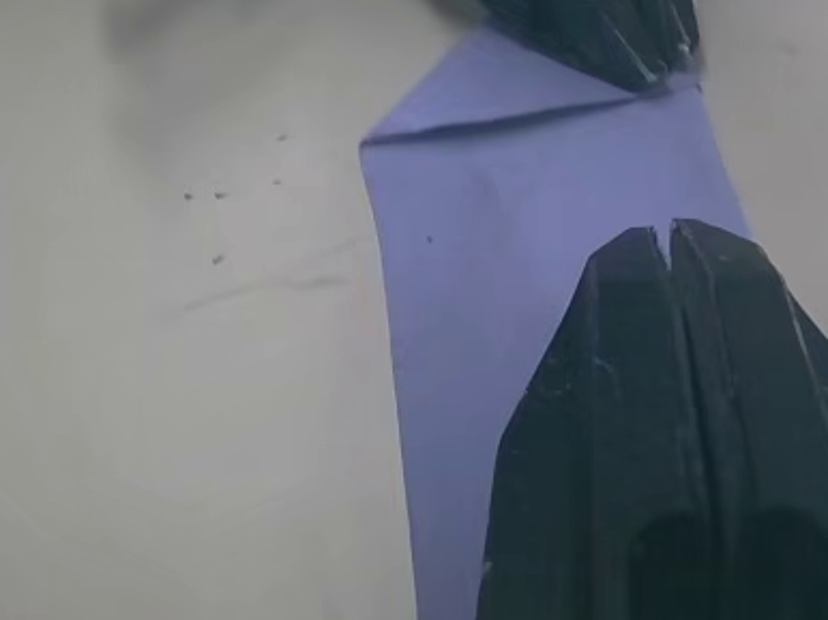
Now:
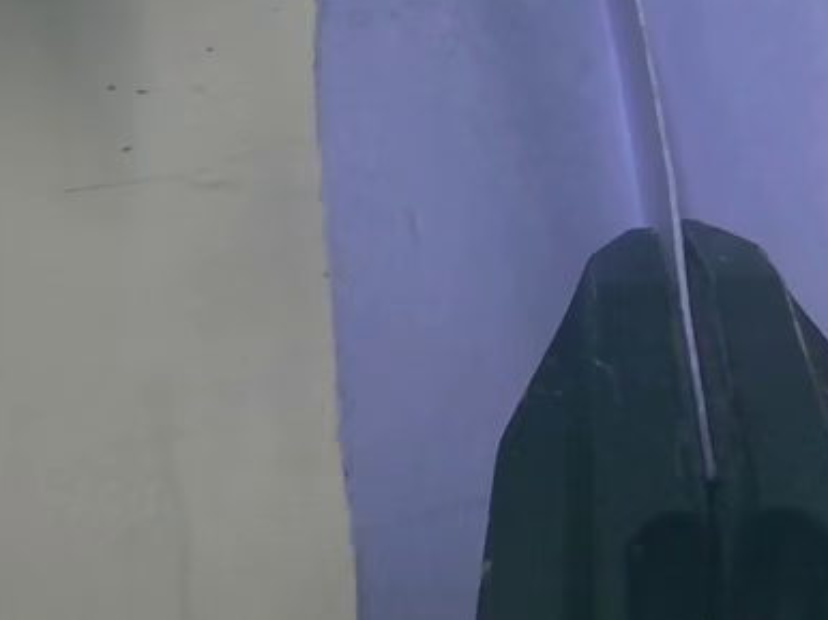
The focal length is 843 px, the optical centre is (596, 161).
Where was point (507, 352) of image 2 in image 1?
hidden
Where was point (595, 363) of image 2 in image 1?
on the gripper
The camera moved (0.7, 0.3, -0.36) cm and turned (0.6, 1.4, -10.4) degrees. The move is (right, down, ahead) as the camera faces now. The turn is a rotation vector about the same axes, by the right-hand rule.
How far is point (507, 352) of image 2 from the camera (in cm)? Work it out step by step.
In image 1: hidden, so can't triangulate
Depth by eye ≈ 9.7 cm
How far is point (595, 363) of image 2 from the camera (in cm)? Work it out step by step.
In image 1: it moves with the camera, so can't triangulate
Depth by eye ≈ 7.0 cm
